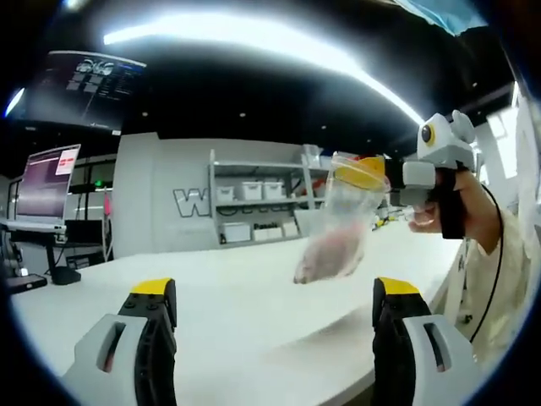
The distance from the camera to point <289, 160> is 388.8 cm.
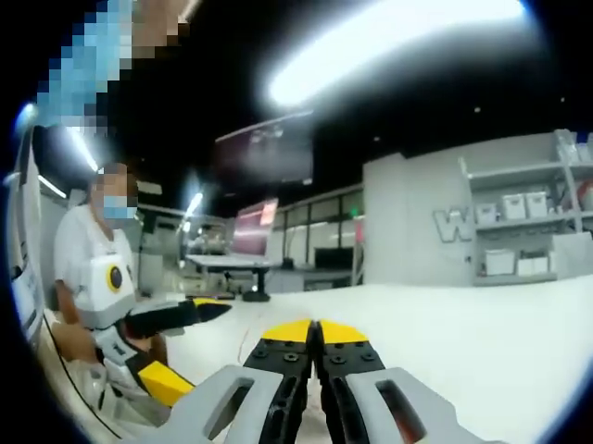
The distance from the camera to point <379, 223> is 302.6 cm.
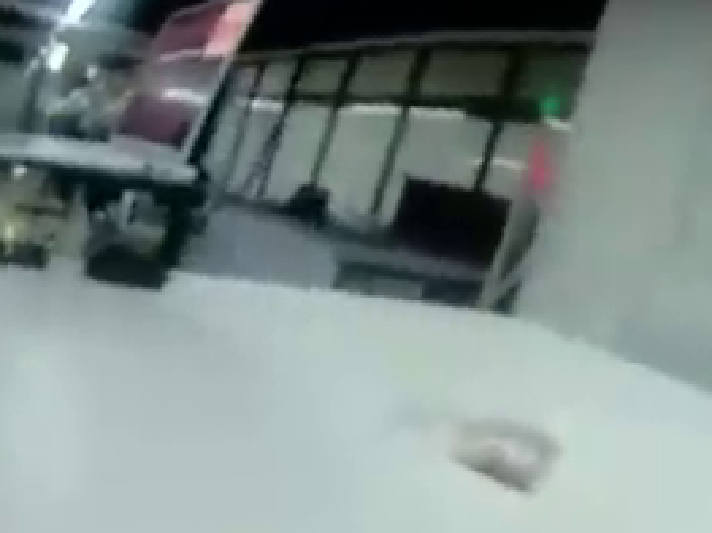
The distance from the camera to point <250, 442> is 32.4 cm.
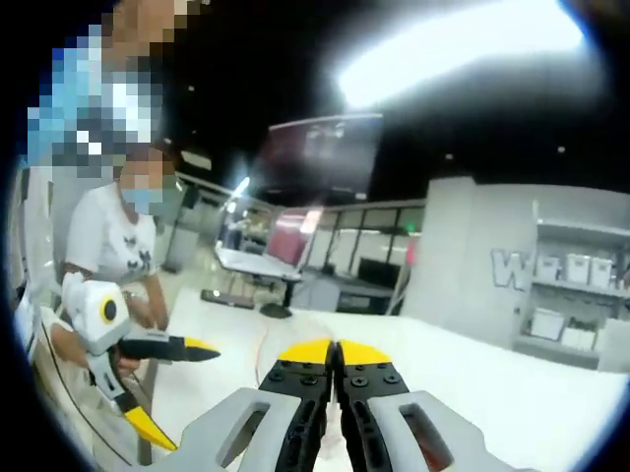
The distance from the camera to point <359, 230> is 474.0 cm.
